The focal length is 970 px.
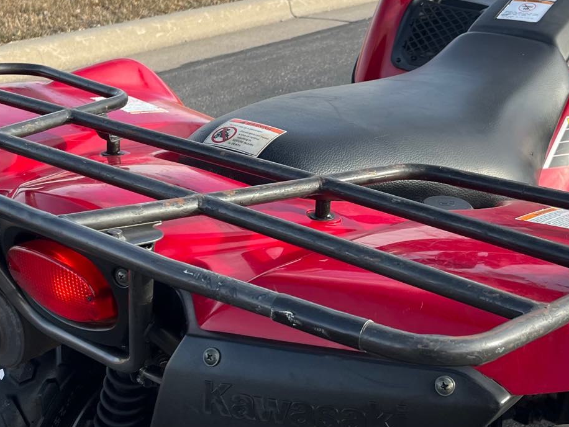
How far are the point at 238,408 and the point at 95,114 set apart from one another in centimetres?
98

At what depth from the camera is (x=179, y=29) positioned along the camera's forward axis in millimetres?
8194

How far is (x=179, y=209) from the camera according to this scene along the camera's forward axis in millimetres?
1485

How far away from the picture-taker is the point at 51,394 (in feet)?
6.50

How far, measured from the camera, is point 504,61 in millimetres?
2342

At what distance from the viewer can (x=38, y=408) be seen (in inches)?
77.6

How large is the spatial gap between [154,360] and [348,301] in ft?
1.26

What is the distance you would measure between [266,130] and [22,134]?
1.60 feet

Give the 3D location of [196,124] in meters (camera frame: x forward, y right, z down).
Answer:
(2.38, -0.22, -0.22)

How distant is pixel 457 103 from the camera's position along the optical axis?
2163 mm

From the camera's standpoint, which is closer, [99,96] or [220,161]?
[220,161]

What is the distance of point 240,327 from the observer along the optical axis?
57.1 inches

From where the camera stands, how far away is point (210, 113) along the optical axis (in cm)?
611

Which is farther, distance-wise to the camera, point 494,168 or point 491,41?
point 491,41

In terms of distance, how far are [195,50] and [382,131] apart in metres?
6.15

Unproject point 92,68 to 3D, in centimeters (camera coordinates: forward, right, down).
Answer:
(278, -55, -42)

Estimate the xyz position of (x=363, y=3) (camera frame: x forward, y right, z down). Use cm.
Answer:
(1010, 83, -222)

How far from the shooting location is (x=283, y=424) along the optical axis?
139 cm

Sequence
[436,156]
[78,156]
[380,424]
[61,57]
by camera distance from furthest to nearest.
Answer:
[61,57] > [436,156] > [78,156] > [380,424]

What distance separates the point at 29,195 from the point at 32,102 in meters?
0.48

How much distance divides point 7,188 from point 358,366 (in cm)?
88

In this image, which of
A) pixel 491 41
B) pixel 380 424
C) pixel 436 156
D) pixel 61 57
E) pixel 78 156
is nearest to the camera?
pixel 380 424

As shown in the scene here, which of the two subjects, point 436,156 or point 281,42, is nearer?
point 436,156
